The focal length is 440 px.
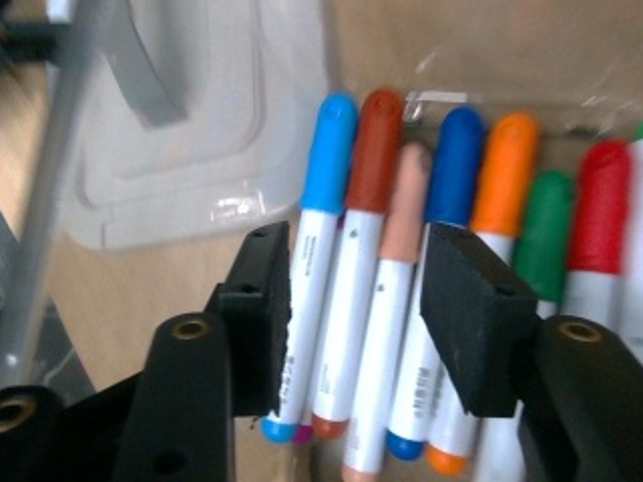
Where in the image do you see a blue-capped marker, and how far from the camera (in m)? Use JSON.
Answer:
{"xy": [322, 221], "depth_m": 0.165}

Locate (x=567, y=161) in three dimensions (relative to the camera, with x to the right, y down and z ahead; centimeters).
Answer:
(9.6, -3.1, 17.1)

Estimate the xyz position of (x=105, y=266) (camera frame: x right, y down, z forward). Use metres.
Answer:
(-0.119, 0.014, 0.237)

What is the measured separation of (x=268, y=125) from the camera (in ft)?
0.68

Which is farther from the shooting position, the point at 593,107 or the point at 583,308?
the point at 593,107

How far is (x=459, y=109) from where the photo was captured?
6.66 inches

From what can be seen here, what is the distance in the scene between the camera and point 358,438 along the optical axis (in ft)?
0.55

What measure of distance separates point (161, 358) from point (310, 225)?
0.349ft

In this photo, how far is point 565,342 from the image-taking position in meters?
0.07

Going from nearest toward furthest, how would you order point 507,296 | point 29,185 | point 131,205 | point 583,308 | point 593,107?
1. point 507,296
2. point 583,308
3. point 593,107
4. point 131,205
5. point 29,185

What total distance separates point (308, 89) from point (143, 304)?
0.450 feet

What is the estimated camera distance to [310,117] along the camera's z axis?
0.660 ft

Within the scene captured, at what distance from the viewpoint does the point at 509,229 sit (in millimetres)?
158

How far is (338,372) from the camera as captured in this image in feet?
0.55

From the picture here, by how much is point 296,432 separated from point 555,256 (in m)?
0.12

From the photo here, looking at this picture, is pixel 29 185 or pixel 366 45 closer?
pixel 366 45

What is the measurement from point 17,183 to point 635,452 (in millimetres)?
319

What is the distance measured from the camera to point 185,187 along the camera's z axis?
21.9 centimetres
